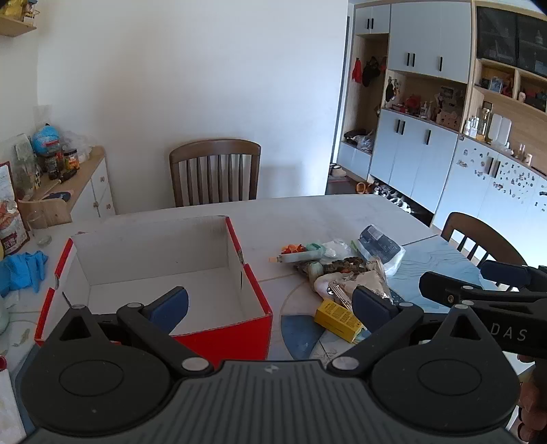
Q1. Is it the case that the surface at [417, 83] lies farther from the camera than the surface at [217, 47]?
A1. yes

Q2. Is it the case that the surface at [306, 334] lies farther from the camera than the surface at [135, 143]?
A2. no

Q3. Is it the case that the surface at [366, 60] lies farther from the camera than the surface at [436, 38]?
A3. yes

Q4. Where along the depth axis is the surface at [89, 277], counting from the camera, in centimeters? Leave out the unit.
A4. 37.2

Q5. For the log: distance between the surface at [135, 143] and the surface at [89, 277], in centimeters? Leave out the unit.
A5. 91.2

